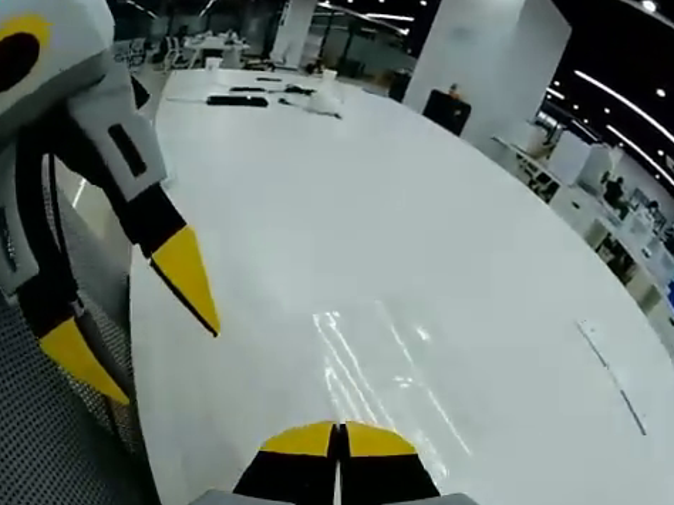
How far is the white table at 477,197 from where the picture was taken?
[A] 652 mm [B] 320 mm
A
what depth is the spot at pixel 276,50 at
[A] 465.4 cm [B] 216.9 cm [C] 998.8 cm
A
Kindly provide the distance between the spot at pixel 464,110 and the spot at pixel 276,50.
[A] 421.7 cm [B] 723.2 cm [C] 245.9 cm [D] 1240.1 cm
A
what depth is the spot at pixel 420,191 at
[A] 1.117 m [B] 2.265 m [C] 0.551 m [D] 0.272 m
C
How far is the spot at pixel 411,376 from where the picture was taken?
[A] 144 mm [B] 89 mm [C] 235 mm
C
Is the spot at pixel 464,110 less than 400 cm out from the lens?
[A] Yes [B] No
A
